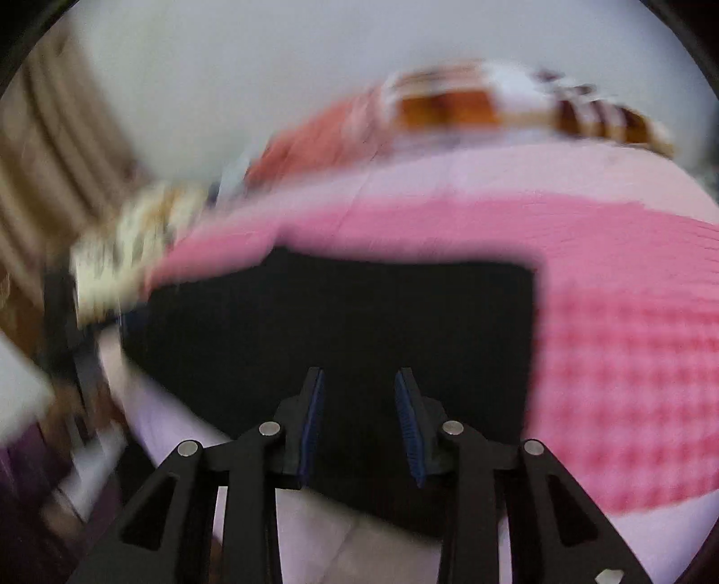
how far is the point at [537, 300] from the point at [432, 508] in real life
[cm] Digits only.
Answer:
15.6
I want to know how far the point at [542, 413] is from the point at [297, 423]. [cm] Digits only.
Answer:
13.9
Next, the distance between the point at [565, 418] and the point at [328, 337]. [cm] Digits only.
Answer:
17.6
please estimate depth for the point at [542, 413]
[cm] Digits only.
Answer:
12.8
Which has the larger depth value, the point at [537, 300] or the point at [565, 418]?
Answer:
point at [537, 300]
